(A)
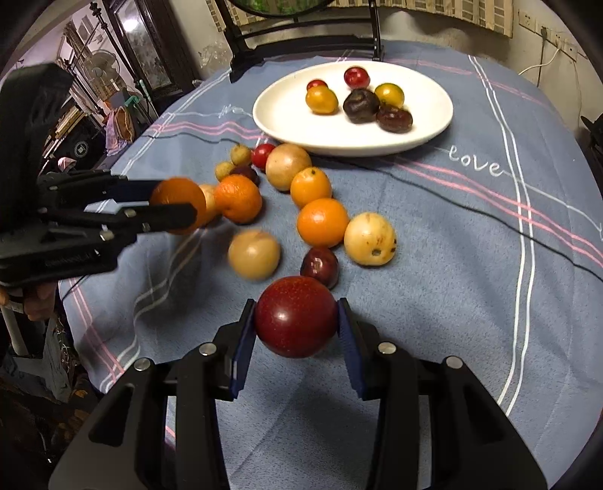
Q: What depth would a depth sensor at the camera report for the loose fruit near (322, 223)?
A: 16.3 centimeters
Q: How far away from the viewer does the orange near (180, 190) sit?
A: 14.4 centimeters
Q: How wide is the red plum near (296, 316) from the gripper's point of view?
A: 3.9 centimeters
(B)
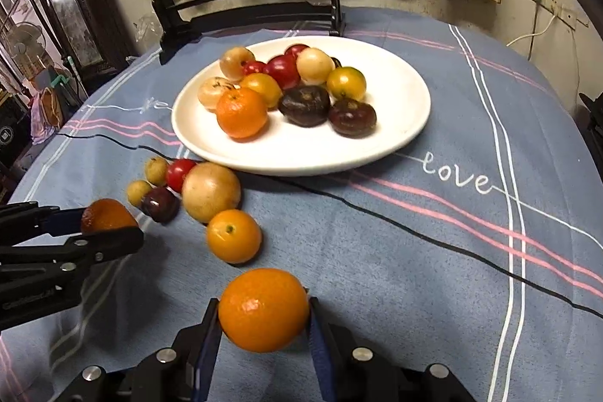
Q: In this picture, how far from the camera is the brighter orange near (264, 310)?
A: 9.8 centimeters
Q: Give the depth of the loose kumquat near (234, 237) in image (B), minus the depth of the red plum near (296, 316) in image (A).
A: 5.9 centimeters
